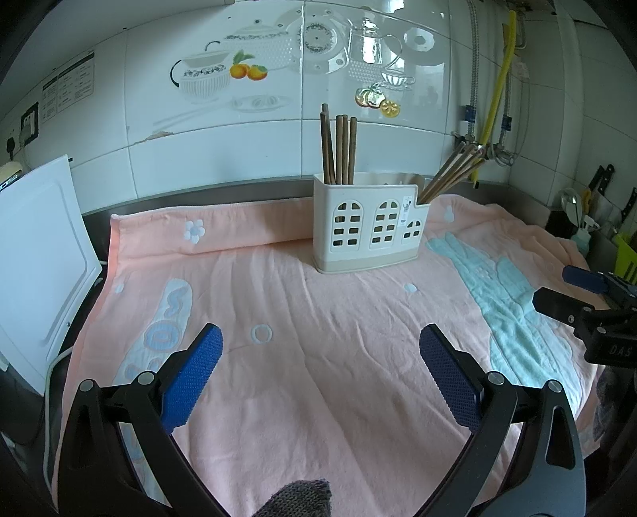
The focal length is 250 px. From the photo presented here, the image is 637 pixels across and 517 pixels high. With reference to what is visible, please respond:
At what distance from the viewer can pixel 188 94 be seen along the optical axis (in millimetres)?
302

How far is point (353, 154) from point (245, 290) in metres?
0.236

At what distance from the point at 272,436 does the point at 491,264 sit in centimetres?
48.5

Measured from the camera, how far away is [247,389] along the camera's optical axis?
215mm

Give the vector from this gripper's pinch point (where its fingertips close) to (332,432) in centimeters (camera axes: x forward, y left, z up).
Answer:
(5.2, -1.1, -12.5)

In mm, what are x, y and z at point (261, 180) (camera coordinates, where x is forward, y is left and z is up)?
(421, 107, 139)

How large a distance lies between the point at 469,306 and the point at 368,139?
0.355m

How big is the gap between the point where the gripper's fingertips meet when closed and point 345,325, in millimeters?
175

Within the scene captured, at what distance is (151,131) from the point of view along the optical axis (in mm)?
314

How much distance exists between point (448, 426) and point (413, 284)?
0.743ft

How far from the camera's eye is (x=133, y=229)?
0.343 m

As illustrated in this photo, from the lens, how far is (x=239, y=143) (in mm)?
382

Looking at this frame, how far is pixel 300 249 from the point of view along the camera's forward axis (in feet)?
1.425

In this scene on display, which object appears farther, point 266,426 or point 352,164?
point 352,164

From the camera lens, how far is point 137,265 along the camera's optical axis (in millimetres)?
368

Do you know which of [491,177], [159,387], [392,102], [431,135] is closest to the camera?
[159,387]

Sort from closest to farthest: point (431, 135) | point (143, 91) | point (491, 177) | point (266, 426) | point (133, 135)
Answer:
1. point (266, 426)
2. point (143, 91)
3. point (133, 135)
4. point (431, 135)
5. point (491, 177)

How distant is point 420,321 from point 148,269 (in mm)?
458

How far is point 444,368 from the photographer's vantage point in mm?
81

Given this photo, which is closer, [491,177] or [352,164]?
[352,164]

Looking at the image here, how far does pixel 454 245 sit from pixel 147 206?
2.066 ft

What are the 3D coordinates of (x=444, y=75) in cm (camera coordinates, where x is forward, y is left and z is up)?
(37.9, -27.5, 40.3)

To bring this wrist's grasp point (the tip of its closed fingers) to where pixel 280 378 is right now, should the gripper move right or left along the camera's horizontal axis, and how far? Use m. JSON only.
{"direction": "left", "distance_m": 0.042}

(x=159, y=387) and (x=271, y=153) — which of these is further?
(x=271, y=153)

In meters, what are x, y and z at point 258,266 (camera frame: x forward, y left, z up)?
(0.392, 0.101, -0.015)

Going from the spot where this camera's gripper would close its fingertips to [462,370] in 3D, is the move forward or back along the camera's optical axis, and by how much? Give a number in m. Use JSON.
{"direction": "back", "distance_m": 0.061}

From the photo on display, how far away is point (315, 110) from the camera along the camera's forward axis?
0.382m
